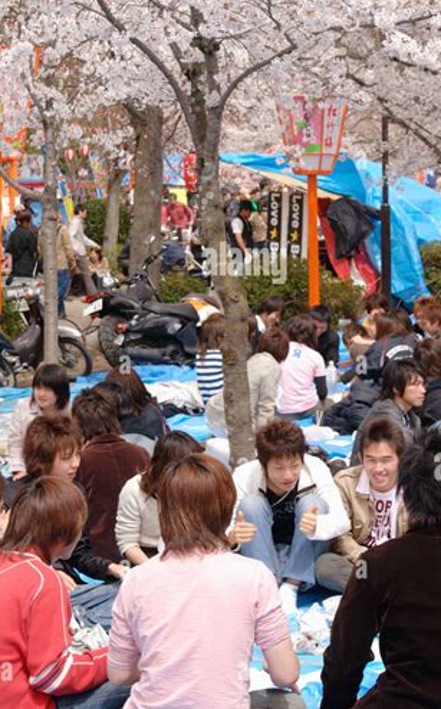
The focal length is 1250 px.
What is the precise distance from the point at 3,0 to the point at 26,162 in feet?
46.7

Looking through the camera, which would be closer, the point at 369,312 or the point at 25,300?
the point at 369,312

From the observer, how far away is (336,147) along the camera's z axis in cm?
1235

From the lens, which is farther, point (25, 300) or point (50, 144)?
point (25, 300)

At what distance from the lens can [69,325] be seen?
470 inches

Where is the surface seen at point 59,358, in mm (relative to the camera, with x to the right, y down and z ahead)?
(-1463, 31, 11409)

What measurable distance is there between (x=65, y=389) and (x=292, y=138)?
6251 millimetres

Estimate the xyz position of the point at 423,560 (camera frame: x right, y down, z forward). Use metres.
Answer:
(0.56, 0.57, 3.48)

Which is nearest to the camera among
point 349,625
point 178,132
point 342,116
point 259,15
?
point 349,625

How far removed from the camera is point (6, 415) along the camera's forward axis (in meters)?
10.4

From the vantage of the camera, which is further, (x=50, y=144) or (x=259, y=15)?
(x=50, y=144)

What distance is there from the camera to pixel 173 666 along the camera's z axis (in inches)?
142

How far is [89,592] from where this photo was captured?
5.28 metres

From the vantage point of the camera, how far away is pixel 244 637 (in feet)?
11.9

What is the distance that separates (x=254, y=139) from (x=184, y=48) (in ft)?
56.0

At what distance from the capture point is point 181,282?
50.6 ft

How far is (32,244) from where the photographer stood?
57.2 feet

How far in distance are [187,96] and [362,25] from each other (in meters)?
1.24

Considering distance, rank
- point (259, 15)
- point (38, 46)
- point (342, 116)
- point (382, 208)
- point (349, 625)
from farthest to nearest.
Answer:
point (382, 208), point (342, 116), point (38, 46), point (259, 15), point (349, 625)

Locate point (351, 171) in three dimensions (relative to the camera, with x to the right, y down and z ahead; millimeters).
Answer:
(1826, -2558, 17342)

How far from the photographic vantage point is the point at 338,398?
404 inches

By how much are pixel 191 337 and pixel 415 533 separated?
29.5ft

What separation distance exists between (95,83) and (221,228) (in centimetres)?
645
